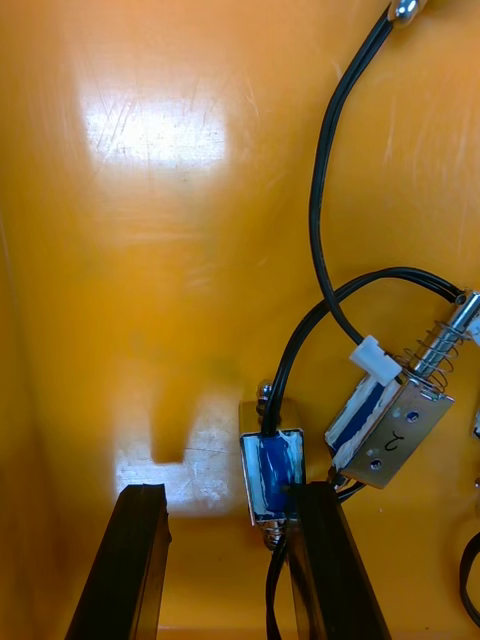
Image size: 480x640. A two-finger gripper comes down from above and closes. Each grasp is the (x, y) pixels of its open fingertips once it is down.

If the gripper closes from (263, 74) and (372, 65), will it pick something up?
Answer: No

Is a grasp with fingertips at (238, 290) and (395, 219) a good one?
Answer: Yes

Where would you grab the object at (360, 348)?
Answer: [[279, 273], [381, 264]]

